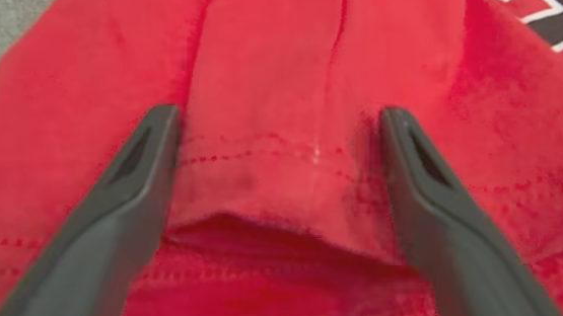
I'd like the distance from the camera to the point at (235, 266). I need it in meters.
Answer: approx. 0.101 m
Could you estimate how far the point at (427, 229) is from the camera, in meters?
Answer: approx. 0.082 m
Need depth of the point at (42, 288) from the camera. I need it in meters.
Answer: approx. 0.068 m
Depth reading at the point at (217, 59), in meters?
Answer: approx. 0.109 m
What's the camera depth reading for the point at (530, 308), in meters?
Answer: approx. 0.068 m
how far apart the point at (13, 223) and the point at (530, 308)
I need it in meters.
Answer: approx. 0.092 m
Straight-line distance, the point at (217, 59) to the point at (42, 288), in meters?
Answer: approx. 0.061 m
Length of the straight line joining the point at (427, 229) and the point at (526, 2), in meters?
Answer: approx. 0.102 m
